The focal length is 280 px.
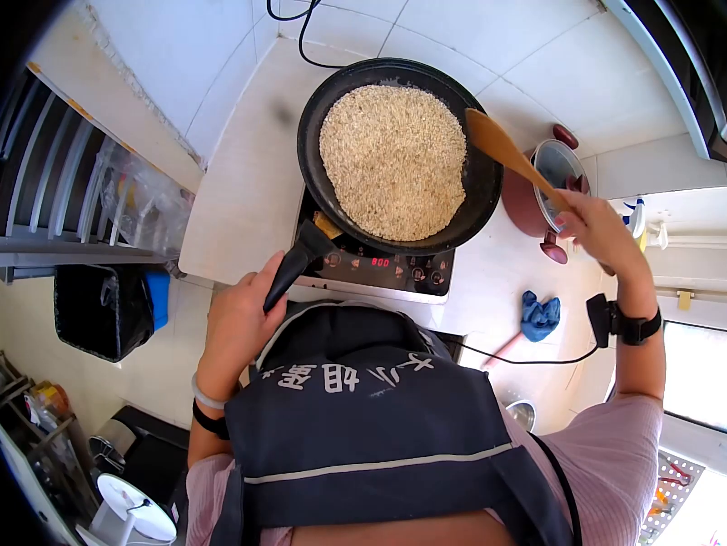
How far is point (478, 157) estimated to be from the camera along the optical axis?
44.2 cm

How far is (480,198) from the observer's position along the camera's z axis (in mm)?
427

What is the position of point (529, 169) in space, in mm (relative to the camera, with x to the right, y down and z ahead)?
(227, -148, 321)

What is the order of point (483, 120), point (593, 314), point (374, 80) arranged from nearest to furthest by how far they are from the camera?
point (593, 314) < point (483, 120) < point (374, 80)

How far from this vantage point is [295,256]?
330 mm

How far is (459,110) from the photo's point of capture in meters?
0.42

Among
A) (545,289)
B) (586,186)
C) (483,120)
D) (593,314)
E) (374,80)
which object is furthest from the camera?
(545,289)

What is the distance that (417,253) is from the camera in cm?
38.1

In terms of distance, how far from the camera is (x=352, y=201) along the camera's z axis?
0.42m

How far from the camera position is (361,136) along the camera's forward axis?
419 mm

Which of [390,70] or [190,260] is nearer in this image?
[390,70]

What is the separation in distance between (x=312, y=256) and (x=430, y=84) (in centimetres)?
36.6

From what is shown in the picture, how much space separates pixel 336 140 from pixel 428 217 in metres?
0.19

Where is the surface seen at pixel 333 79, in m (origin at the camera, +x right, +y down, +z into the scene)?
(-0.052, -0.288, 0.344)

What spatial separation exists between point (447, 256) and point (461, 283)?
0.12m

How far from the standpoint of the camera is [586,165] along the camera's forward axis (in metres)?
0.57

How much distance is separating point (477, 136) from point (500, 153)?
0.06 m

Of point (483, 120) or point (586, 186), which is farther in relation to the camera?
point (586, 186)

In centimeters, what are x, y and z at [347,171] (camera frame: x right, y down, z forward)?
(-2.8, -16.1, 42.4)

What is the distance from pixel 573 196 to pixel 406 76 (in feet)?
1.10

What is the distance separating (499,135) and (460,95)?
124 mm

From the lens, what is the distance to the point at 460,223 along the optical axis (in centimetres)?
42.6
